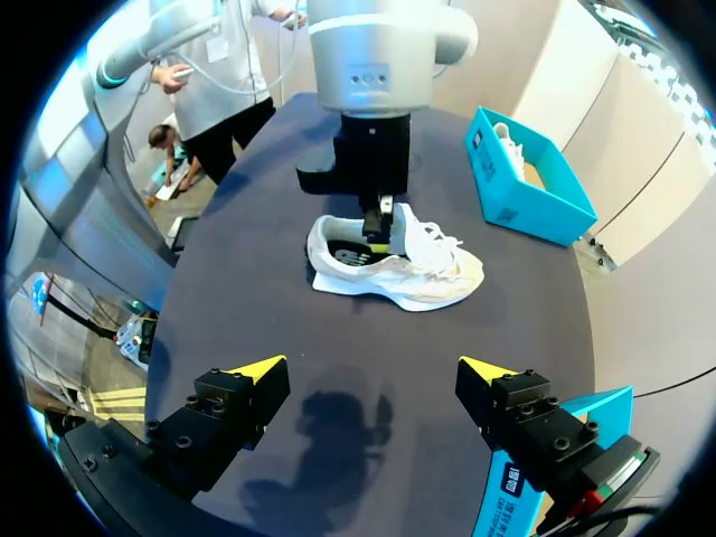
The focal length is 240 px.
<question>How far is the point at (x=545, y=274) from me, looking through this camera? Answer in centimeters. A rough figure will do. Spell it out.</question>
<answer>Forty-five centimetres</answer>
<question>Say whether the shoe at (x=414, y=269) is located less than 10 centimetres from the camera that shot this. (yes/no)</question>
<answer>No</answer>
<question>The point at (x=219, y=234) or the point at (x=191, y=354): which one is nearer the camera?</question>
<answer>The point at (x=191, y=354)</answer>
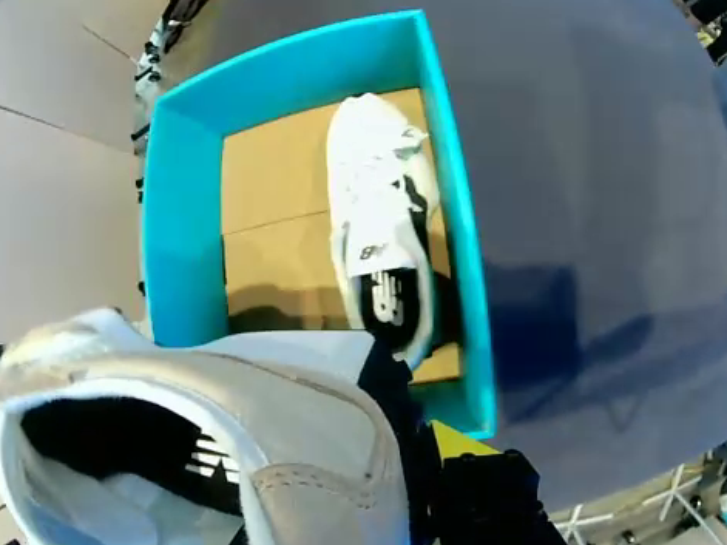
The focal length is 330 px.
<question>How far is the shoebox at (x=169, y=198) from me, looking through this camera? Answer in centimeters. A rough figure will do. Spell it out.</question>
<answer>Thirty-one centimetres</answer>
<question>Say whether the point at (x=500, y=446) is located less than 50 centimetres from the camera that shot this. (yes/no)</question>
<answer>Yes</answer>
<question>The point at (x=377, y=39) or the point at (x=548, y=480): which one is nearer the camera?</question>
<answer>The point at (x=377, y=39)</answer>
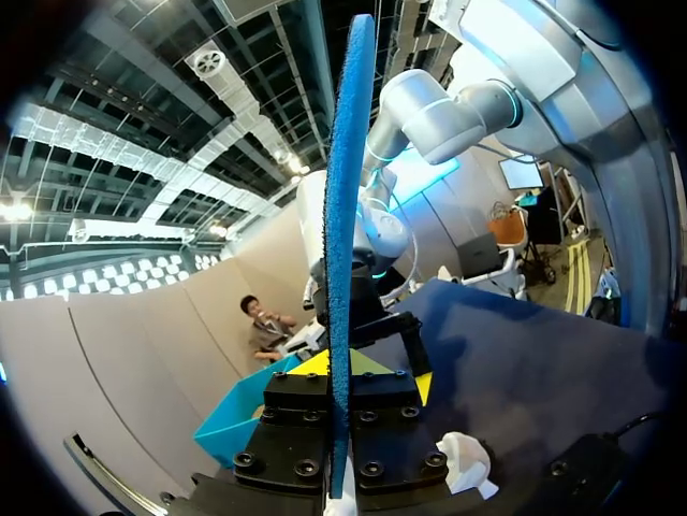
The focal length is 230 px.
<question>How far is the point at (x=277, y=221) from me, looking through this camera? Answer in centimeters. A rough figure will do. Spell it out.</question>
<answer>Two hundred forty-four centimetres</answer>
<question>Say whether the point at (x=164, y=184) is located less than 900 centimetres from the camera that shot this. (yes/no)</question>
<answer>Yes</answer>
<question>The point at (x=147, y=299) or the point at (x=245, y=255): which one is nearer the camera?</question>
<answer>The point at (x=147, y=299)</answer>
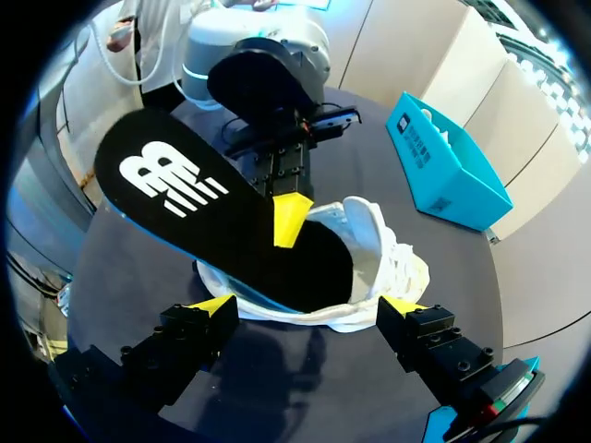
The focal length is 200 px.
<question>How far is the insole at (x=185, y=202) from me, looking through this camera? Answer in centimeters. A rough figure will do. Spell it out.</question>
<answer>Eight centimetres</answer>
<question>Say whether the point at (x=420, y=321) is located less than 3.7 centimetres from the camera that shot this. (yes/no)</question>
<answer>No</answer>
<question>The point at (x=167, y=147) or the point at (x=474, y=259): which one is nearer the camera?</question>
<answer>The point at (x=167, y=147)</answer>
